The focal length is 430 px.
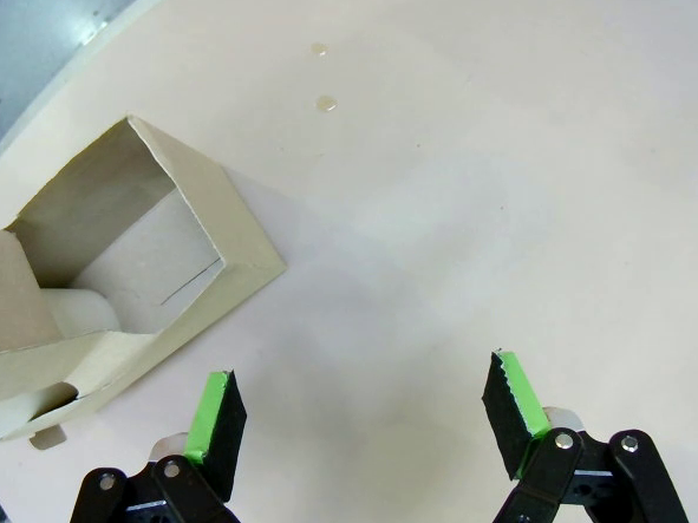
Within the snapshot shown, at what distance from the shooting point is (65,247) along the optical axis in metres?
0.222

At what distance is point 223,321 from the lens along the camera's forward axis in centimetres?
25.2

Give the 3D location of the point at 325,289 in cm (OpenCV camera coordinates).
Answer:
(-1.4, 1.6, 24.5)

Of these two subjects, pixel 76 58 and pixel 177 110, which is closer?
pixel 177 110

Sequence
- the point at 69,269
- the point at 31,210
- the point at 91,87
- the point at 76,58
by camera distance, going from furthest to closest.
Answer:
the point at 76,58
the point at 91,87
the point at 69,269
the point at 31,210

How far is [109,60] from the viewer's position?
277mm

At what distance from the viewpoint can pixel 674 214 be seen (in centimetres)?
22.0

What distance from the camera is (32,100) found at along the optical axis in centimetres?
127.6

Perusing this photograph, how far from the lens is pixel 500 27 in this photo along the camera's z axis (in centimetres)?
24.2

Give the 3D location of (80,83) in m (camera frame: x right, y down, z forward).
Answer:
(-0.217, -0.146, 0.279)

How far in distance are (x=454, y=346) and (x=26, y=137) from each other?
14.72 inches

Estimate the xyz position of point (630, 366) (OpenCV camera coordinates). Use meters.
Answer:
(0.174, 0.064, 0.219)

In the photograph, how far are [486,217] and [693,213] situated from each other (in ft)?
0.502

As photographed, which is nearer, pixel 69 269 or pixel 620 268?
pixel 620 268

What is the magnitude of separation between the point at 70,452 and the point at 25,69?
5.908ft

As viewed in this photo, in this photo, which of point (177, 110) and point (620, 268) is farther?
point (177, 110)

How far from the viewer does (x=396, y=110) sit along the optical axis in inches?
9.73

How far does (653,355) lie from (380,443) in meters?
0.181

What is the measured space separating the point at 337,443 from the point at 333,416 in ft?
0.057

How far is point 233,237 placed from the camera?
19.0cm

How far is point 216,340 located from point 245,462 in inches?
3.15

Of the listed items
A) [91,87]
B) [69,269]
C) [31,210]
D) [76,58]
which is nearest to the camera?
[31,210]

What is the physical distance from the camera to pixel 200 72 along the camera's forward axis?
0.870 feet
